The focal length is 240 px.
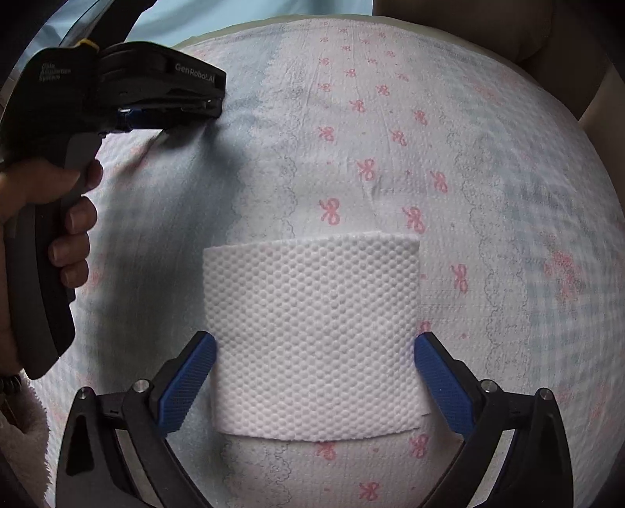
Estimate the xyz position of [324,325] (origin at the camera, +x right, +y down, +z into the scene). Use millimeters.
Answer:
(5, 24, 98)

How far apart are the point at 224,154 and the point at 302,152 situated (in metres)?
0.051

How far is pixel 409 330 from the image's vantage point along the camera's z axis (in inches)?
3.83

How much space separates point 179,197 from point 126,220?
0.157 feet

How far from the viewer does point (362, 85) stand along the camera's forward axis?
14.4cm

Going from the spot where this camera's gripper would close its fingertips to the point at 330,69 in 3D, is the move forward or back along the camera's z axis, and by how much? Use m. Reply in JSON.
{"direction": "forward", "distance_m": 0.023}

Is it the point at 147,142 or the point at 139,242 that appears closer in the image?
the point at 139,242

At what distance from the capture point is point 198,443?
90 millimetres

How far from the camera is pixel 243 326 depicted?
101 millimetres

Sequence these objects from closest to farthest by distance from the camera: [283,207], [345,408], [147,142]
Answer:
1. [345,408]
2. [283,207]
3. [147,142]

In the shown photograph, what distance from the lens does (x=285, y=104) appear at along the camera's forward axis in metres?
0.141

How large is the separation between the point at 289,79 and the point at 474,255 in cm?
18.4

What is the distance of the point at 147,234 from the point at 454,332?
18.0 cm

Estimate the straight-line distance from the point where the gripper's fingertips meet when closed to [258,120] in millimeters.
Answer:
141

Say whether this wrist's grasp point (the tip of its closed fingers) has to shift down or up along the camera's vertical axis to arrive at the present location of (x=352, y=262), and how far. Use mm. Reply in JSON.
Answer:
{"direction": "up", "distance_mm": 38}

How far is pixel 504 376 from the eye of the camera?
0.087 meters

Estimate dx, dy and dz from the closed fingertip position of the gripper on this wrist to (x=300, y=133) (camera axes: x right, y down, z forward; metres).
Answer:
(-0.009, -0.118, 0.002)

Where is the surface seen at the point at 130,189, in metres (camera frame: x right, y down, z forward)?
(-0.135, -0.057, 0.133)

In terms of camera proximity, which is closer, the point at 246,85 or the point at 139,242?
the point at 139,242

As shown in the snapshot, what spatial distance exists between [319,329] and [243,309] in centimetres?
3.4

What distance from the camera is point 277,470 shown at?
8.5 centimetres

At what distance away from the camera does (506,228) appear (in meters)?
0.107

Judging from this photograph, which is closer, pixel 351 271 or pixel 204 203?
pixel 351 271

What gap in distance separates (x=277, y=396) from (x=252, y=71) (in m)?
0.247

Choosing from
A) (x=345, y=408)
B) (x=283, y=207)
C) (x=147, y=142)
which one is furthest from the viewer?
(x=147, y=142)

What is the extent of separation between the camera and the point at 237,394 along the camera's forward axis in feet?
0.310

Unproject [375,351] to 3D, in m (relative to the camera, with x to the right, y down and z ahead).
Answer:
(0.027, 0.036, 0.095)
